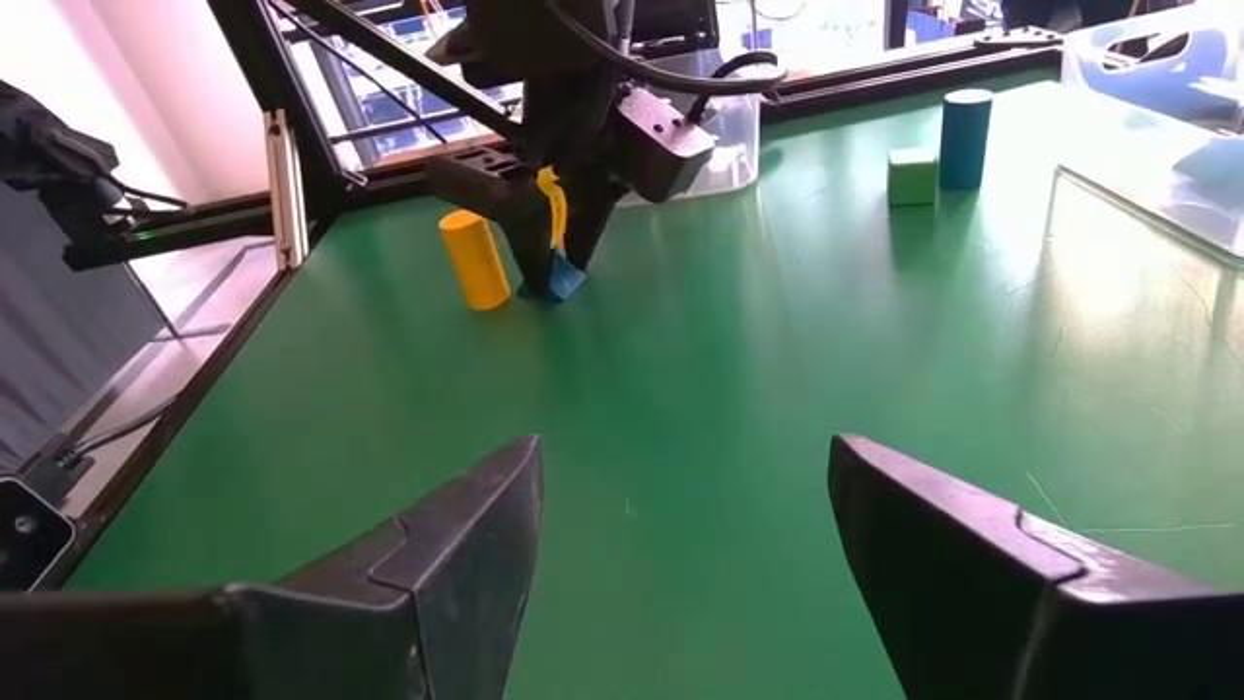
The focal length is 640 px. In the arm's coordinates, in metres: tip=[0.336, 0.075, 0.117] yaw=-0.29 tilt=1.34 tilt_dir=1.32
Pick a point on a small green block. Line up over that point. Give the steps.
Small green block: at (914, 162)
Spot straight below the gripper: below the image
Error right in the image ≈ 0.166 m
Error up in the image ≈ 0.353 m
Image right, in the arm's axes = (cos(yaw), sin(yaw)) = (cos(-0.29), sin(-0.29)) = (0.958, -0.286)
Image up, in the arm's axes = (-sin(yaw), cos(yaw)) = (0.286, 0.958)
Move = error right × image right + error up × image up = 0.166 × (0.958, -0.286) + 0.353 × (0.286, 0.958) = (0.260, 0.291) m
Target = tip + move = (0.336, 0.075) + (0.260, 0.291) = (0.596, 0.366) m
Distance to move = √(0.260² + 0.291²) = 0.390 m
Already lined up (within 0.02 m)? 0.390 ≥ 0.02, so no
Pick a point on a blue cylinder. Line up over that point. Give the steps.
Blue cylinder: at (968, 104)
Spot straight below the gripper: below the image
Error right in the image ≈ 0.207 m
Error up in the image ≈ 0.371 m
Image right, in the arm's axes = (cos(yaw), sin(yaw)) = (cos(-0.29), sin(-0.29)) = (0.958, -0.286)
Image up, in the arm's axes = (-sin(yaw), cos(yaw)) = (0.286, 0.958)
Move = error right × image right + error up × image up = 0.207 × (0.958, -0.286) + 0.371 × (0.286, 0.958) = (0.304, 0.296) m
Target = tip + move = (0.336, 0.075) + (0.304, 0.296) = (0.640, 0.371) m
Distance to move = √(0.304² + 0.296²) = 0.424 m
Already lined up (within 0.02 m)? 0.424 ≥ 0.02, so no
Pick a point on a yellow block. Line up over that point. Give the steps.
Yellow block: at (463, 240)
Spot straight below the gripper: below the image
Error right in the image ≈ -0.134 m
Error up in the image ≈ 0.291 m
Image right, in the arm's axes = (cos(yaw), sin(yaw)) = (cos(-0.29), sin(-0.29)) = (0.958, -0.286)
Image up, in the arm's axes = (-sin(yaw), cos(yaw)) = (0.286, 0.958)
Move = error right × image right + error up × image up = -0.134 × (0.958, -0.286) + 0.291 × (0.286, 0.958) = (-0.045, 0.317) m
Target = tip + move = (0.336, 0.075) + (-0.045, 0.317) = (0.291, 0.392) m
Distance to move = √((-0.045)² + 0.317²) = 0.320 m
Already lined up (within 0.02 m)? 0.320 ≥ 0.02, so no
